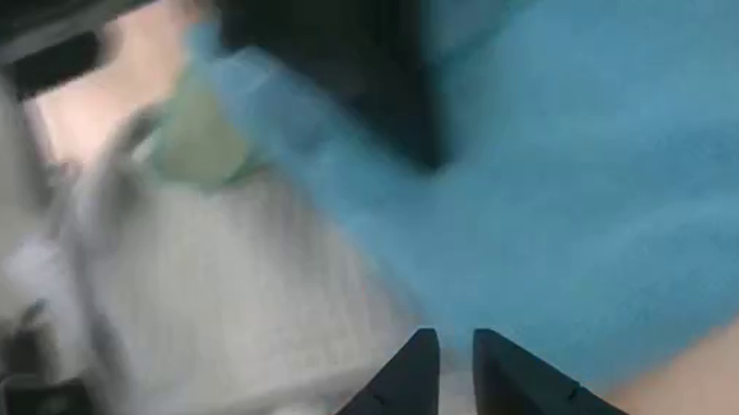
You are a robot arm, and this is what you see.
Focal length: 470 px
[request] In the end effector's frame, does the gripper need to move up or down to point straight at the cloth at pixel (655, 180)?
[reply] Up.
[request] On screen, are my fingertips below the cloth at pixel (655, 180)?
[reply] Yes.
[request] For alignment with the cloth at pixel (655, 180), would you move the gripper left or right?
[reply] Right.
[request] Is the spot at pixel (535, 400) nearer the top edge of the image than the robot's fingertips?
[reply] No.
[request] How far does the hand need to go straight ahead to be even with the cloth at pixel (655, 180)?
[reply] 0.046 meters.
